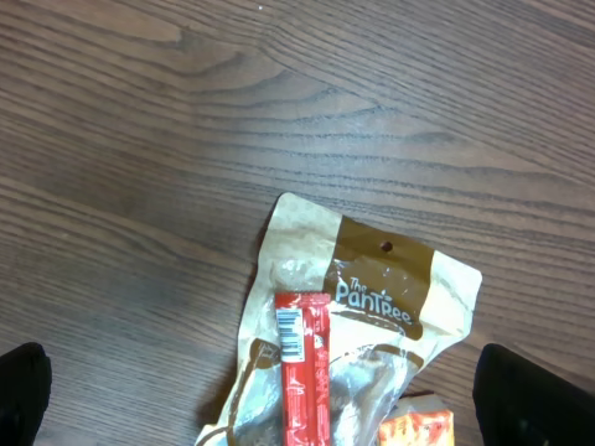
Which side edge of the image does the red wrapper manage to be nearer to than the beige packet located at <402, 290>, left or right?
Left
If the arm slides the beige packet located at <402, 290> to the left in the image, does that move it toward or away from the red wrapper?
Toward
